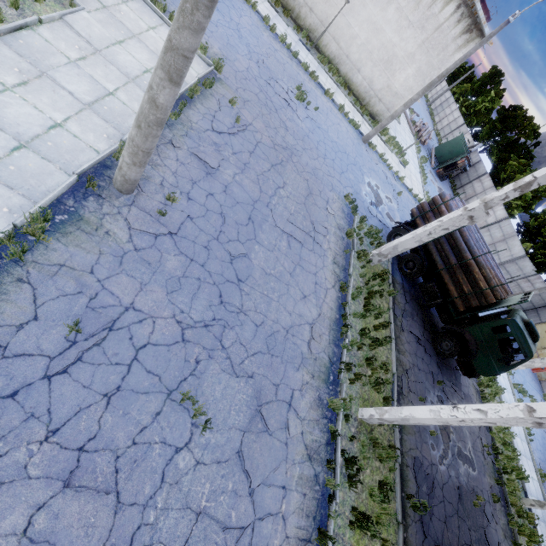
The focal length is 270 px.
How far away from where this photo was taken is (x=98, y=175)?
6.34m

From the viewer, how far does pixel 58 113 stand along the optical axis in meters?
6.29

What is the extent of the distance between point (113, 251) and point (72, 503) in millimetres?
4375

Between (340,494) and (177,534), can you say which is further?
(340,494)

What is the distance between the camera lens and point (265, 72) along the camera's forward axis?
13719 millimetres

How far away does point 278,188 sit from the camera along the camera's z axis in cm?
1070

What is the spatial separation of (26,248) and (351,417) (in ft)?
29.2

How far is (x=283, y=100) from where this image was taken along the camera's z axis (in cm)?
1391

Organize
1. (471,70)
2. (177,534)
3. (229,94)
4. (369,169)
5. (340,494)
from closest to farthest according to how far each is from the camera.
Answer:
(177,534)
(340,494)
(229,94)
(369,169)
(471,70)

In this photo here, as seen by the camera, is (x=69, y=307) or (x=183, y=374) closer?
(x=69, y=307)

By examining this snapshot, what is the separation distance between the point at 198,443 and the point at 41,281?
4306mm

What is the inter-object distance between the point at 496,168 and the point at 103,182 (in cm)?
4972

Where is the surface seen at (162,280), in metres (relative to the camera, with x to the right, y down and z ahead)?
(-2.58, 0.17, 6.37)

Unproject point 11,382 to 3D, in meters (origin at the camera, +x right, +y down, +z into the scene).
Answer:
(-4.03, 1.69, 4.20)

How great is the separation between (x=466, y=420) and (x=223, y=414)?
5927mm

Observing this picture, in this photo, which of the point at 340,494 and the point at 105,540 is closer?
the point at 105,540

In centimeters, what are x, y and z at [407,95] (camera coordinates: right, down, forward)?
(1054, -1388, 2141)

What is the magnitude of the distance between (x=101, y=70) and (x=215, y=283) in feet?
21.8

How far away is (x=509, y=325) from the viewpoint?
11758 millimetres

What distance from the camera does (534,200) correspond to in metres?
30.7

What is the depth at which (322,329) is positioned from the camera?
364 inches

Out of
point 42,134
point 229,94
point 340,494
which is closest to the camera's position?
point 42,134

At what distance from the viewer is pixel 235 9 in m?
14.3
